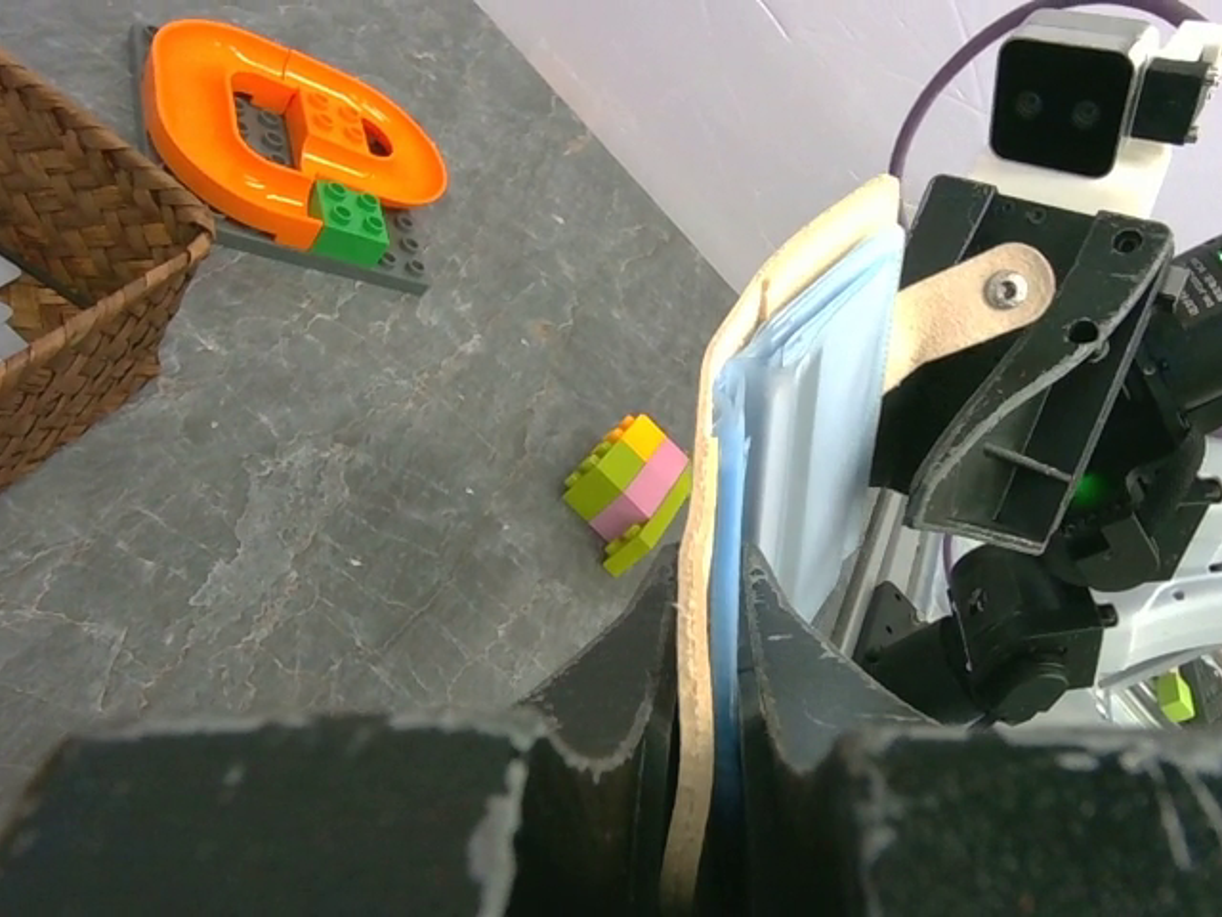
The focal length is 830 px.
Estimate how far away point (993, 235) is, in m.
0.252
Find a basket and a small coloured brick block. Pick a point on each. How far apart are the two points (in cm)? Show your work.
Basket: pixel (16, 163), depth ≈ 27.2 cm
Small coloured brick block: pixel (354, 237), depth ≈ 39.0 cm
Difference in the image plane ≈ 6.0 cm
Depth difference = 39.0 − 27.2 = 11.8 cm
Distance = √(difference in the image plane² + depth difference²) = √(6.0² + 11.8²) = 13.2 cm
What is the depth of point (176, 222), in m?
0.273
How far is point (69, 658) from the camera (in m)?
0.246
